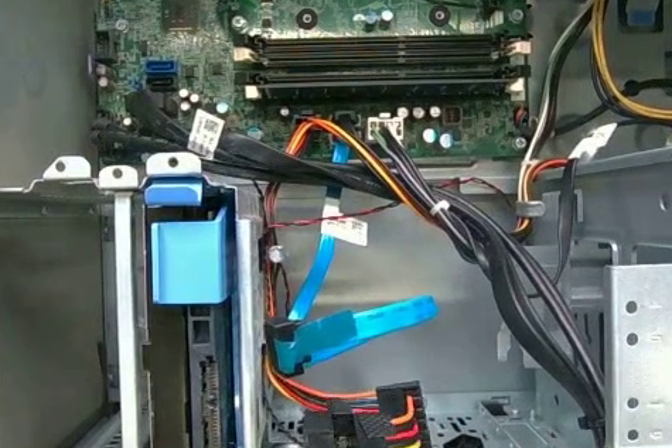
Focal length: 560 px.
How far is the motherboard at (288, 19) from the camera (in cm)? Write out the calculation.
Actual span ≈ 24.4 cm
Edge pixels: (96, 19), (528, 19)
Apparent span = 528 - 96 = 432 px
Distance from the camera = focal length · actual span / apparent span = 560 · 24.4 / 432 = 31.6 cm
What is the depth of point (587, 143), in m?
0.248
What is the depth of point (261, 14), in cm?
31.6
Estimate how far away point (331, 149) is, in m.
0.309
